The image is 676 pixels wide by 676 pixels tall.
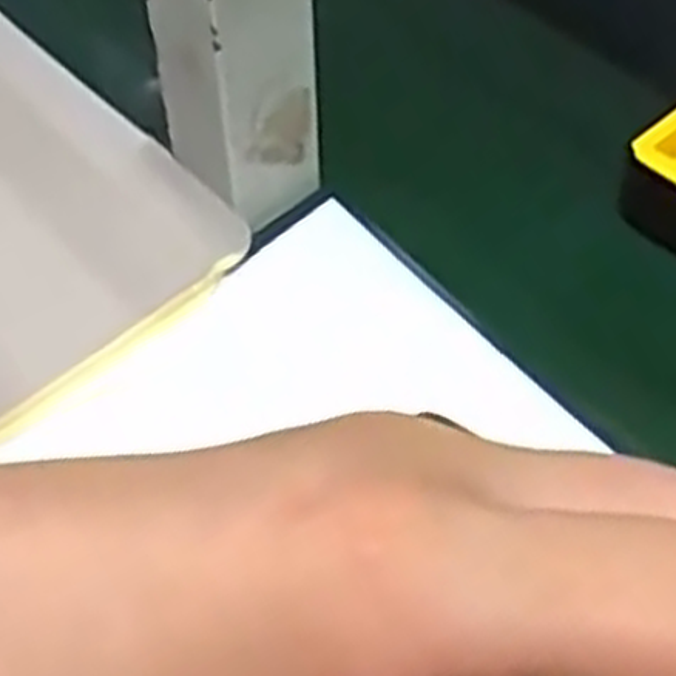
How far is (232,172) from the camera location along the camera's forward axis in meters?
0.414

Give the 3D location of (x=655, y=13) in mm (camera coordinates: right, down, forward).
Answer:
(171, -175, 656)

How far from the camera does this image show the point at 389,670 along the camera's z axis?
0.112 metres

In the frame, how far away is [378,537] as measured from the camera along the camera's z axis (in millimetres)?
113

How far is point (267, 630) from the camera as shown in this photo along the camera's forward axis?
11.3 cm

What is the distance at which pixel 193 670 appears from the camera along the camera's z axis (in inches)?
4.43

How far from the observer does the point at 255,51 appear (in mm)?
389

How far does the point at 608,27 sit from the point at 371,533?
1.968 feet

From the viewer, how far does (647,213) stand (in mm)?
456

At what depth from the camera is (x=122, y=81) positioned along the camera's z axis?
1.709ft

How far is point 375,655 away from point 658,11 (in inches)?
23.82

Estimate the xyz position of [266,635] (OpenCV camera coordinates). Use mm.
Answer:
(-7, 28, 113)

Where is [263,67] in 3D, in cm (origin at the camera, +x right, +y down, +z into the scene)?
(-2.5, -8.8, 39.5)

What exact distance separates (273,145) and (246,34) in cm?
5.1

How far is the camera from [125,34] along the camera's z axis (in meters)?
0.543
